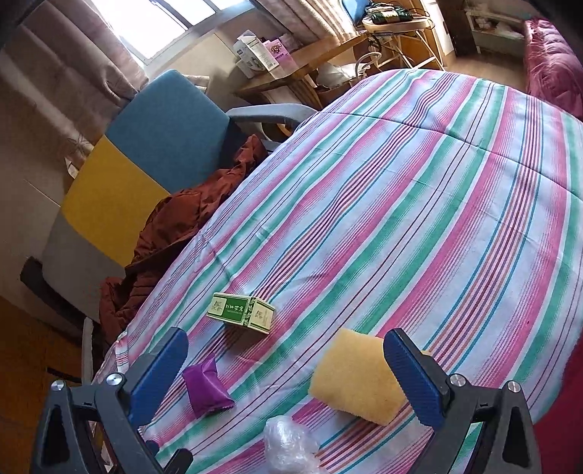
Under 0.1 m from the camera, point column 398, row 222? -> no
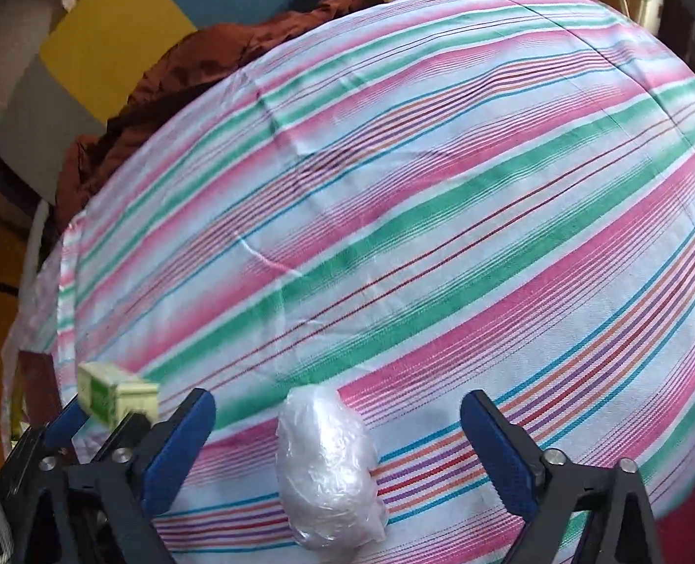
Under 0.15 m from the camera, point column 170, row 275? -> no
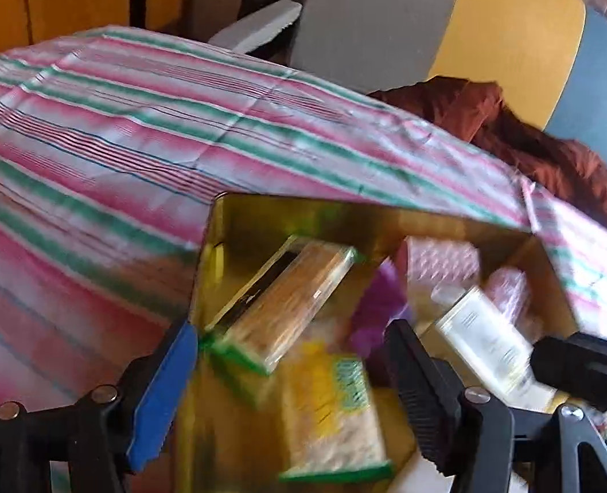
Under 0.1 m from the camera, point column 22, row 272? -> no
